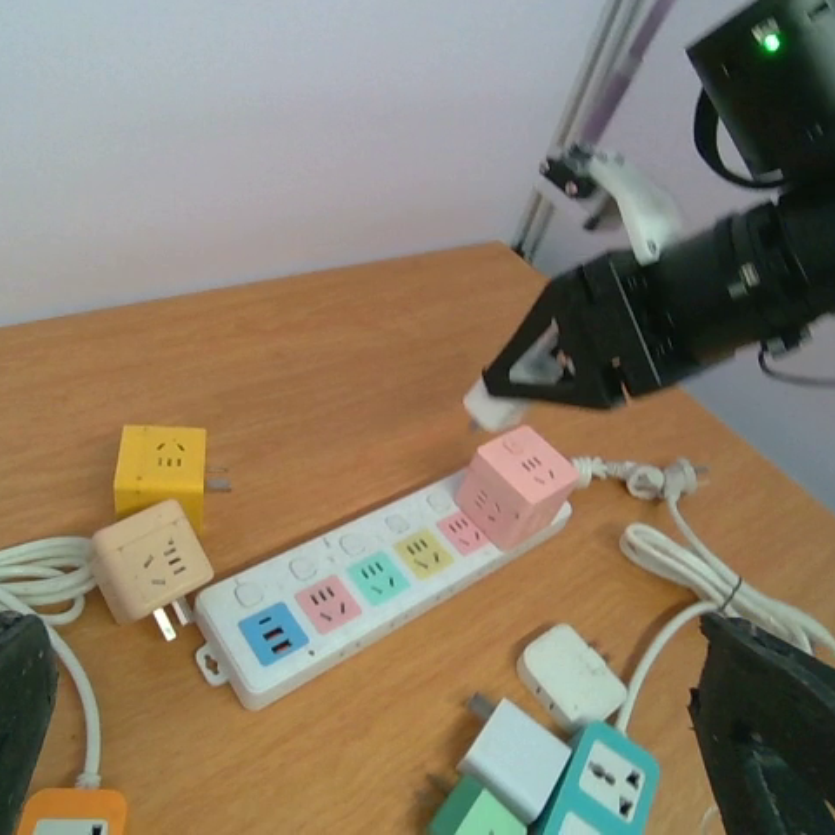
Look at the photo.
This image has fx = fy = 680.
Query: Judging by the image, which way, down or up, should the pink cube at (x=515, y=487) go to reach the white power strip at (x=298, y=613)?
Result: down
Query: Horizontal direction for moving the white adapter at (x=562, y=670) to the white power strip? (left/right)
Result: left
Query: To put the pink cube at (x=515, y=487) where the white power strip is, should it go right or left in the photo?
Result: left
